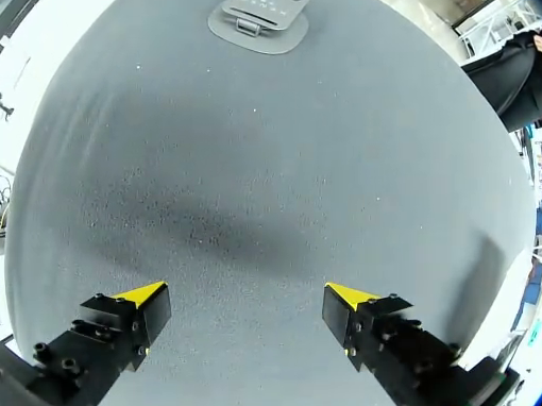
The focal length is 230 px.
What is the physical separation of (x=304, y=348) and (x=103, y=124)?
0.232 meters

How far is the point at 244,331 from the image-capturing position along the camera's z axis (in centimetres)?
14.2

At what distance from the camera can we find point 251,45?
0.149 m

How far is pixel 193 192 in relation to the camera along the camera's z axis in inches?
5.43

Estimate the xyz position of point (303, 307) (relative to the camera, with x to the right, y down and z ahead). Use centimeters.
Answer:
(2.5, 7.6, 15.0)

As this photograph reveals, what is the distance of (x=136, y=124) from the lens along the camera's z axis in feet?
0.428

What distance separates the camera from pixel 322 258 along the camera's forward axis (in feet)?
0.504

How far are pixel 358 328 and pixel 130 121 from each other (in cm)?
17.9

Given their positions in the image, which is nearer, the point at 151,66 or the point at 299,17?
the point at 151,66

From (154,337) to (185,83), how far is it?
160 mm

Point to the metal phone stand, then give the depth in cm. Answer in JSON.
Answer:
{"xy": [258, 15], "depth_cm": 13.2}

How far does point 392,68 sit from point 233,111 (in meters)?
0.175

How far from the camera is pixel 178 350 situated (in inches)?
5.16

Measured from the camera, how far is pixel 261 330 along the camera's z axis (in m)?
0.144

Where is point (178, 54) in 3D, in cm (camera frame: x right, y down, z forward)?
(-6.9, -11.8, 13.7)

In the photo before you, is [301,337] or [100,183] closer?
[100,183]

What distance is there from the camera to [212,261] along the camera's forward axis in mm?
139

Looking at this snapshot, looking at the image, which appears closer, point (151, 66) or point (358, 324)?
point (358, 324)
